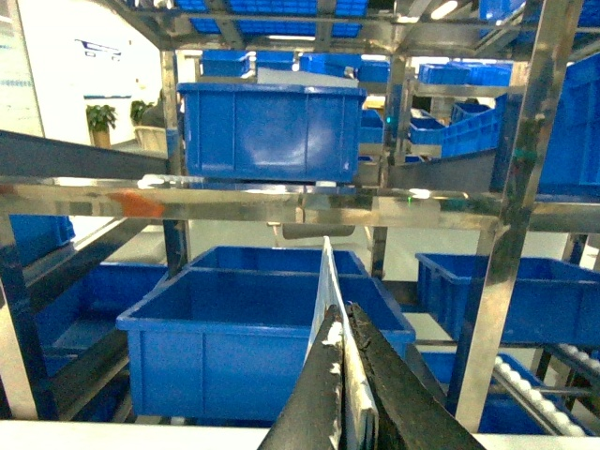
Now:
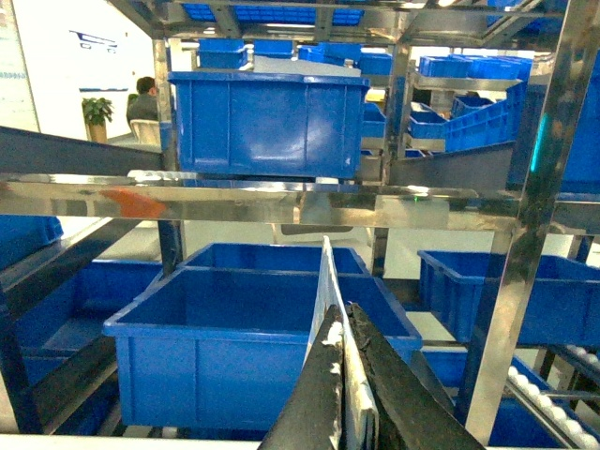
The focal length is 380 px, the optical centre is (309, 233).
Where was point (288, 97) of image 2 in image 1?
[290, 107]
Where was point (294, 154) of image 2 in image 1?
[295, 159]
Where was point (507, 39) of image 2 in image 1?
[500, 50]
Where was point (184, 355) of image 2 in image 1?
[192, 348]
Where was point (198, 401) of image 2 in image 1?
[205, 392]
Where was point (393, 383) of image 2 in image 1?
on the gripper
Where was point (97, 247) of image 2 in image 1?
[106, 249]
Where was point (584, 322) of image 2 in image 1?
[576, 322]
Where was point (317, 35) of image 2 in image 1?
[317, 46]
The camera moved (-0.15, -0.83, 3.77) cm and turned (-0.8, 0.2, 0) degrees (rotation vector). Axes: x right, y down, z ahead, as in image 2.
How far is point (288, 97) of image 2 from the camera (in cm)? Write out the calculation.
Same point in image 1: (290, 107)
Lens distortion: small
Corrected for the turn = (290, 107) rotated by (0.8, -0.2, 0) degrees = (289, 101)
Disparity in y = 101 − 97 = 4 px, too small to triangulate
Depth ≈ 65.5 cm
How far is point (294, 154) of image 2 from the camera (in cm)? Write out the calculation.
Same point in image 1: (295, 159)
Lens distortion: small
Corrected for the turn = (295, 159) rotated by (0.8, -0.2, 0) degrees = (294, 153)
Disparity in y = 153 − 154 = -1 px, too small to triangulate
Depth ≈ 68.2 cm
